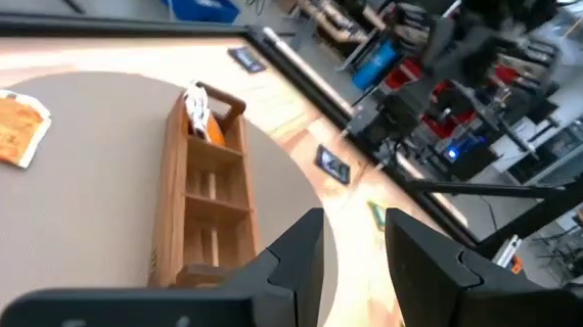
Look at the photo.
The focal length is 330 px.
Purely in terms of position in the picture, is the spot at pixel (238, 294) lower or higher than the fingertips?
lower

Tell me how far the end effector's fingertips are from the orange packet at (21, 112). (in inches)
12.7 inches

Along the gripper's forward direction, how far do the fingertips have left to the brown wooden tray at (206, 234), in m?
0.175 meters

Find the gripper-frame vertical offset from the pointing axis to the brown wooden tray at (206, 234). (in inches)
down by 4.4 inches

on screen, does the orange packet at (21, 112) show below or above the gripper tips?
above

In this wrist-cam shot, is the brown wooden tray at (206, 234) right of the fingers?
no

